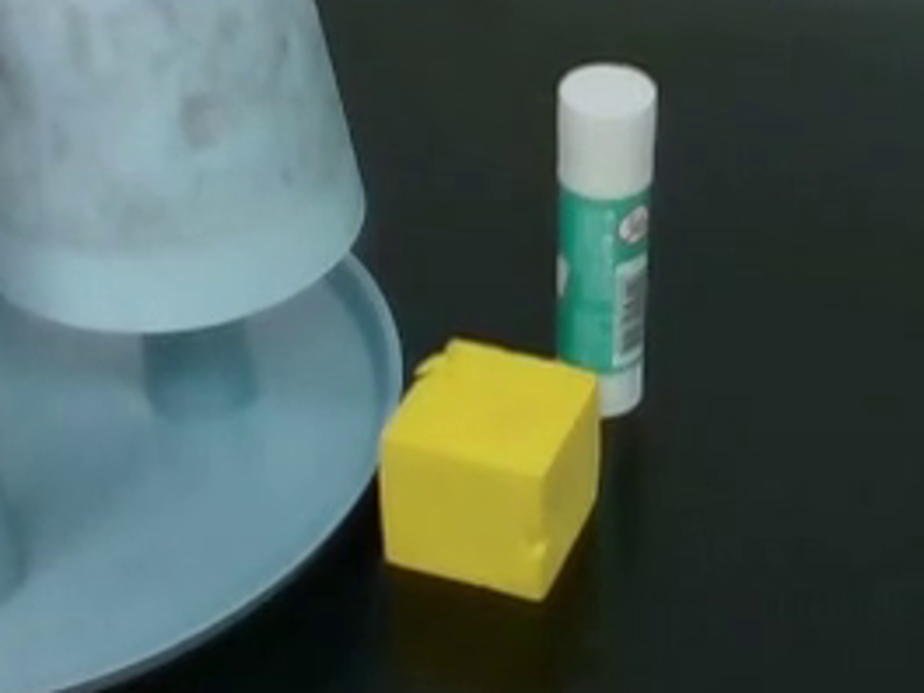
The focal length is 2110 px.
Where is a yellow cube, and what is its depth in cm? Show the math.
Position in the image: (491, 453)
Opposite edges: (461, 578), (519, 354)
Size in the image = √((519 − 461)² + (578 − 354)²) = 231 px
Physical size ≈ 4.0 cm
Depth = focal length × physical size ÷ size in the image = 2110 × 4.0 ÷ 231 = 36.5 cm
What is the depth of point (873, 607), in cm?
36.8
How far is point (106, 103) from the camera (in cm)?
31.5
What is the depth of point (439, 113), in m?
0.470
